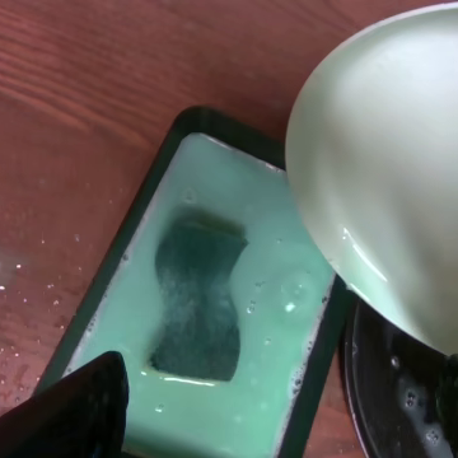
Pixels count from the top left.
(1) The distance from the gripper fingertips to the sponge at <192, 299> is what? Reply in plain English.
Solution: That's about 0.238 m.
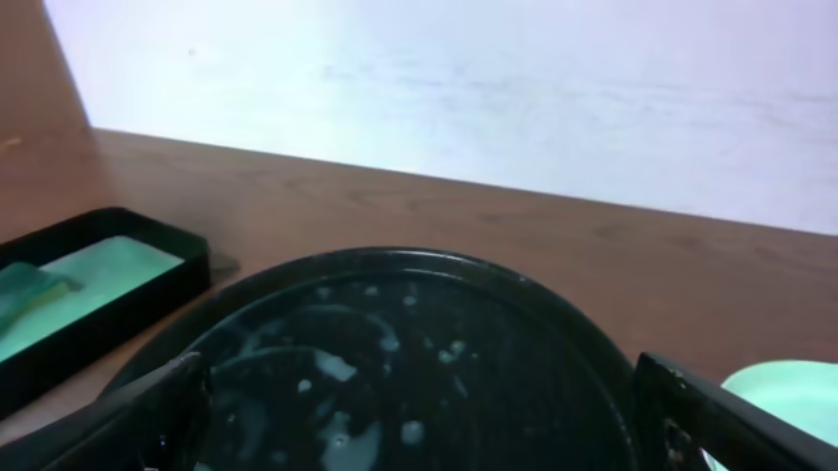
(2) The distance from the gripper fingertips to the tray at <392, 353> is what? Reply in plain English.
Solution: That's about 0.241 m.
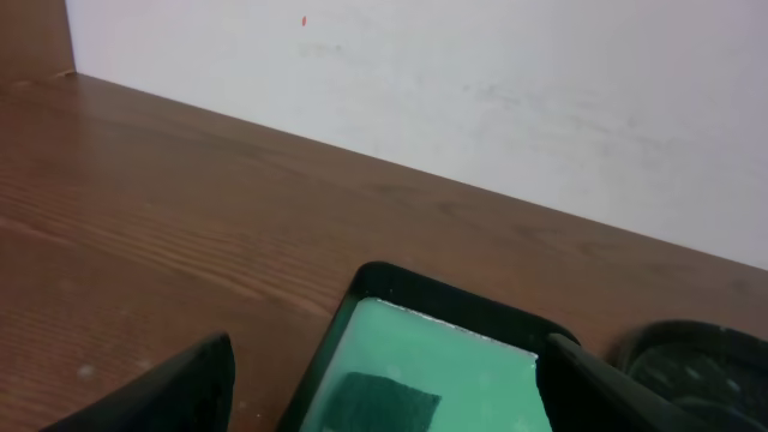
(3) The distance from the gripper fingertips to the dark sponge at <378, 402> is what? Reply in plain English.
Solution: That's about 0.156 m.
